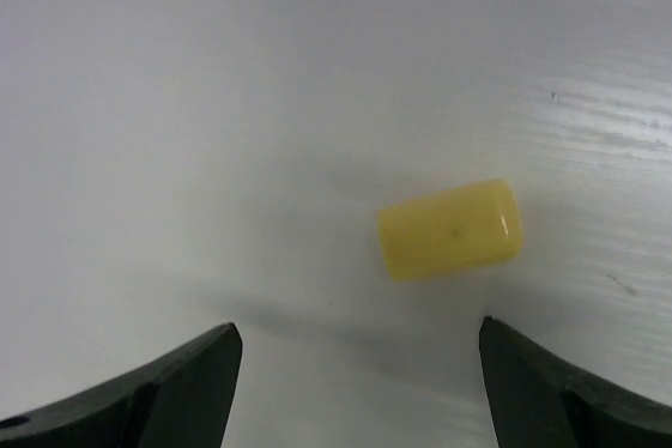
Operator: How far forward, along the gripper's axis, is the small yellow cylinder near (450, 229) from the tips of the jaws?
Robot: ~1.4cm.
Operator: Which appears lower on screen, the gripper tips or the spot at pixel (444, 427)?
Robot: The spot at pixel (444, 427).
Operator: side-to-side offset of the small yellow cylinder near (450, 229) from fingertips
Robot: 2.6cm right.
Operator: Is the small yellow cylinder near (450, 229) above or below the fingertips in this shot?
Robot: Above.
